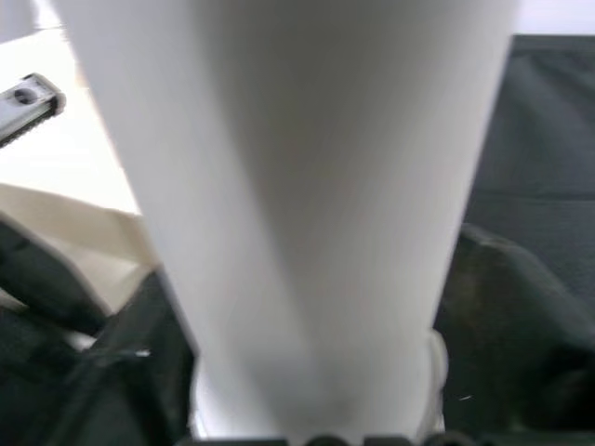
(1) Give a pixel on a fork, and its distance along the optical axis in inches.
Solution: I'd need a view that shows the fork, and this one doesn't.
(2) Is distance camera to the leg at pixel column 315, row 186 smaller than 3in? Yes or no?
Solution: Yes
(3) Could you estimate how far the point at column 199, row 137 is from the camera (inches)?
Solution: 2.0in
